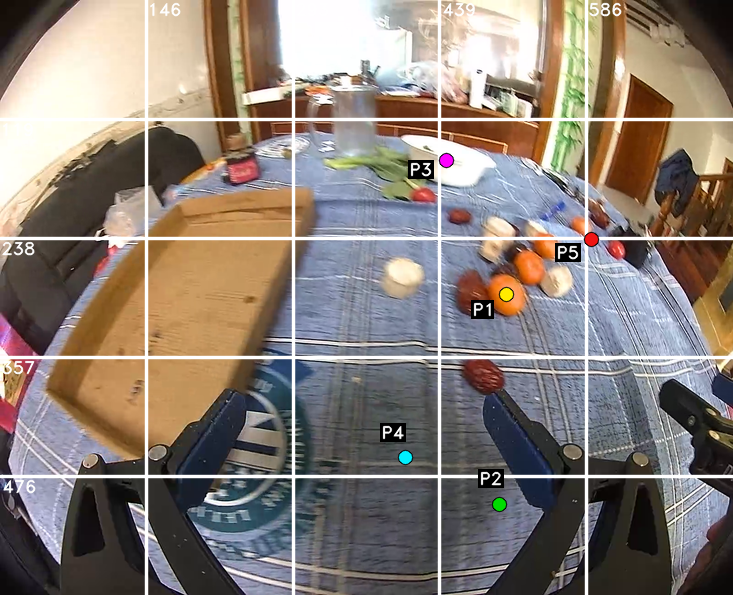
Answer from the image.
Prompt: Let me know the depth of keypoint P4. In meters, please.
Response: 0.148

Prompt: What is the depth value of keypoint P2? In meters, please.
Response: 0.123

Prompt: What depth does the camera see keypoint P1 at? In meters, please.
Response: 0.209

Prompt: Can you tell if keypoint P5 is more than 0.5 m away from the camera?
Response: nope

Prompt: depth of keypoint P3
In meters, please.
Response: 0.343

